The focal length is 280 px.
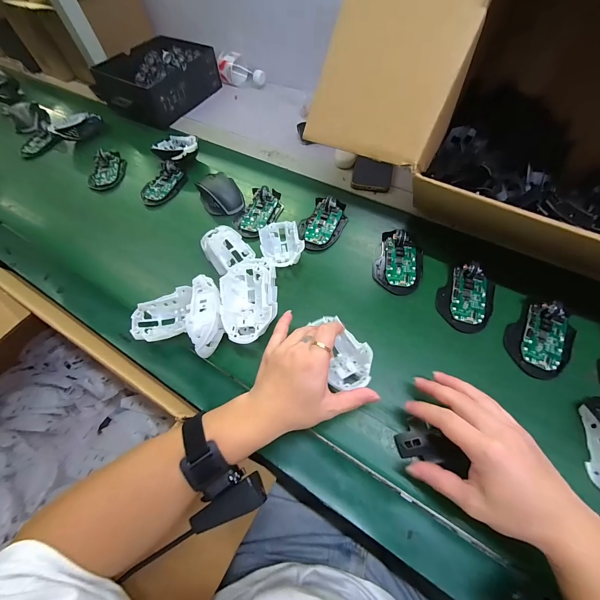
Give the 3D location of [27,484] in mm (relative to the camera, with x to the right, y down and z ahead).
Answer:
(-503, 341, 525)

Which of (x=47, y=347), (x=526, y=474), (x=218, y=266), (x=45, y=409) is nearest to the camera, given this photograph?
(x=526, y=474)

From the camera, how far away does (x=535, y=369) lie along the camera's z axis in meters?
0.362

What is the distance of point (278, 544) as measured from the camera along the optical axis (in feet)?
1.339

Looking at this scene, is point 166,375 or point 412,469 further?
point 166,375

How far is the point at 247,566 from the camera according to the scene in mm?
393

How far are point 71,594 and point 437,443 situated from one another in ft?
1.129

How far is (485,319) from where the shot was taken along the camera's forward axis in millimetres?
396

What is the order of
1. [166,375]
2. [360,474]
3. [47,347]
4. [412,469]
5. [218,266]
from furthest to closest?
[47,347]
[218,266]
[166,375]
[360,474]
[412,469]

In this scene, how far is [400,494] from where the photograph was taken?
0.314 m

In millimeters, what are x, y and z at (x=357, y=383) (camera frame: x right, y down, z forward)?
(67, 98, 332)

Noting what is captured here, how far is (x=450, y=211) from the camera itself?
0.471 meters

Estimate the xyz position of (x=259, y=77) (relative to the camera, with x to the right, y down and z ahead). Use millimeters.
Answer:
(-104, -568, 724)

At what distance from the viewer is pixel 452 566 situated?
0.926 ft

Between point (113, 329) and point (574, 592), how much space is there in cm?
57.4

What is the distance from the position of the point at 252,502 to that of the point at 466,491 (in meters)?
0.201

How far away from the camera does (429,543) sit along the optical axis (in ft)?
0.958

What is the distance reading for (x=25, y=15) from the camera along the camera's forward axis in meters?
0.688

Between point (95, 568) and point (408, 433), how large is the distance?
323mm

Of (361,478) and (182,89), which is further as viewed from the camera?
(182,89)

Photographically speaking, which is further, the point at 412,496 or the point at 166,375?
the point at 166,375

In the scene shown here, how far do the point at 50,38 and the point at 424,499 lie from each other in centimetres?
125.1

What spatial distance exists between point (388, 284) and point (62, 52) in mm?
1038
